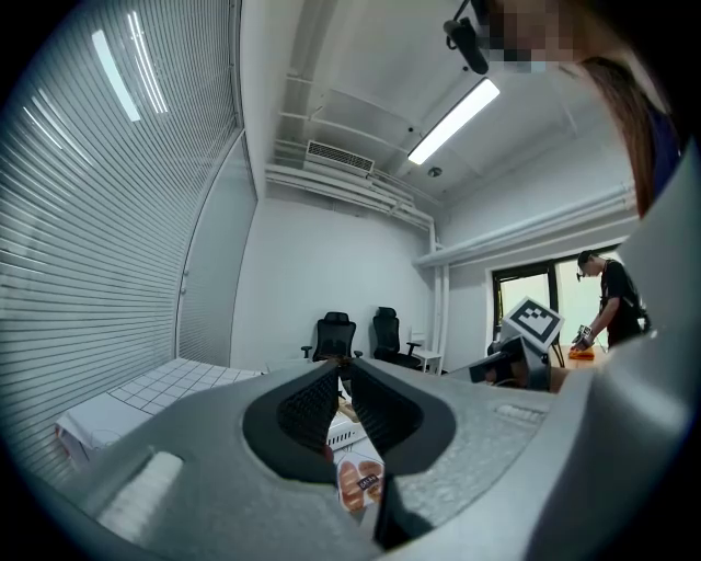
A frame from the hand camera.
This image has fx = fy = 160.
<question>At what distance from the camera does pixel [292, 290] appear in metres? Leave out the unit.</question>
<answer>2.11</answer>
<question>At what distance from the camera does pixel [432, 219] appear in metres? Leave out the unit.</question>
<answer>2.63</answer>
<question>At what distance from the camera does pixel [193, 288] appear in metres? Leave out the unit.</question>
<answer>0.81</answer>
<question>At what distance from the camera does pixel [228, 354] appear in metres? Leave out the unit.</question>
<answer>1.48</answer>
<question>At what distance from the camera does pixel [473, 228] appear in metres? Leave out the unit.</question>
<answer>2.18</answer>
